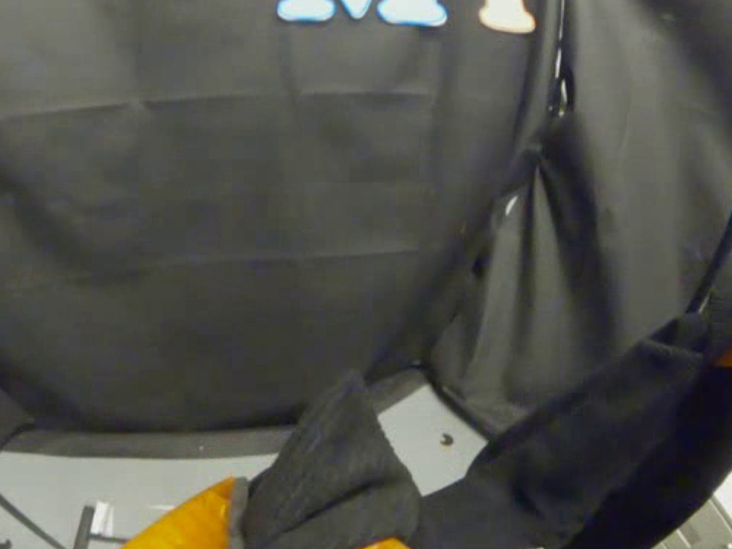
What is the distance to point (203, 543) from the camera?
0.088 metres

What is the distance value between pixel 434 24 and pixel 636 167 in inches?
21.22

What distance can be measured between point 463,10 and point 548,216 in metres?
0.551

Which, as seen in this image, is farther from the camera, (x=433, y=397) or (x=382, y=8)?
(x=433, y=397)

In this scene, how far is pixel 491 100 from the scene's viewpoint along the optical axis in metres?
0.898

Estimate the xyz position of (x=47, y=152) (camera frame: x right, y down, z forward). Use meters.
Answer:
(-0.528, -0.235, 0.626)

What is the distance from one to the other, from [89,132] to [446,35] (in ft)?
2.316

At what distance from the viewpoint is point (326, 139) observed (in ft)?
2.679

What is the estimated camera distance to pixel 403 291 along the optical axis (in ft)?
3.480

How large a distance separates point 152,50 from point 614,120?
930 millimetres

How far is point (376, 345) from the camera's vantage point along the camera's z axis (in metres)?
1.112

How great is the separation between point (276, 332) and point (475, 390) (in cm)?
53.4

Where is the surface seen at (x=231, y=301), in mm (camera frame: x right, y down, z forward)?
(-263, 63, 891)

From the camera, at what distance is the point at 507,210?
1.067 metres

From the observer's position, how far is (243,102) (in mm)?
731

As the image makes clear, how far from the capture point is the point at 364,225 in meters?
0.929

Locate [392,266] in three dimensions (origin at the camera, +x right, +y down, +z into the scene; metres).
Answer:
(0.058, -0.019, 1.009)

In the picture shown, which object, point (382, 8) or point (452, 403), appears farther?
point (452, 403)

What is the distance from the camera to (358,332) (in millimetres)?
1062

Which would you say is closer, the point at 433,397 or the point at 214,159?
the point at 214,159

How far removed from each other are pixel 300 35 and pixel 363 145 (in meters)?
0.259
